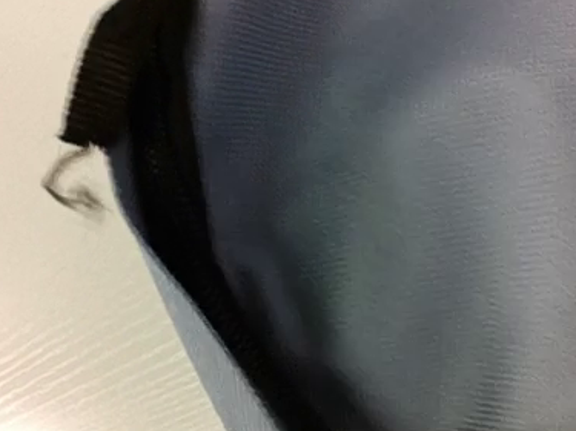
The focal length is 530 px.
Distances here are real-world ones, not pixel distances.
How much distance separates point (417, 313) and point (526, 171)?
3.6 cm

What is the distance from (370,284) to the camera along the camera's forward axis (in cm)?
10.5

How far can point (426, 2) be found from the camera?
11.4 centimetres

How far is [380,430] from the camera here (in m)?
0.096

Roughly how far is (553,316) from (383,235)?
38 millimetres

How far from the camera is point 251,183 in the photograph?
0.405 feet

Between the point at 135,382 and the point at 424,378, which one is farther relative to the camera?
the point at 135,382

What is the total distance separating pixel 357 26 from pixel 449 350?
0.251ft

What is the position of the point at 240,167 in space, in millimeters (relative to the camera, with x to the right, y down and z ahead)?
(-11, -11, 125)

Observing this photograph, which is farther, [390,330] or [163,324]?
[163,324]

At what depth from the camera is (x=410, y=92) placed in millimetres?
110

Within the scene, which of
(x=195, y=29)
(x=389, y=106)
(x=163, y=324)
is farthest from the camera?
(x=163, y=324)

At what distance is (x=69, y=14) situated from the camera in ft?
0.752

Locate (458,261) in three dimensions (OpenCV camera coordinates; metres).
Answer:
(0.033, 0.009, 0.099)

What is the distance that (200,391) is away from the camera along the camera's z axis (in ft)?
0.505

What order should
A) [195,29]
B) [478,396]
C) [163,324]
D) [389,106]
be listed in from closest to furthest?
[478,396] < [389,106] < [195,29] < [163,324]

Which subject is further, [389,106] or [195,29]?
[195,29]

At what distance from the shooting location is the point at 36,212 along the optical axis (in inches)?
8.14

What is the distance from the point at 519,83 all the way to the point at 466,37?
1.7 cm

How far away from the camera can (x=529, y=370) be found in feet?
0.278

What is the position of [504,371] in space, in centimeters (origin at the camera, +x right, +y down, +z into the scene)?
(3.9, 2.8, 8.7)

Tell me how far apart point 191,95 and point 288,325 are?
6.3cm
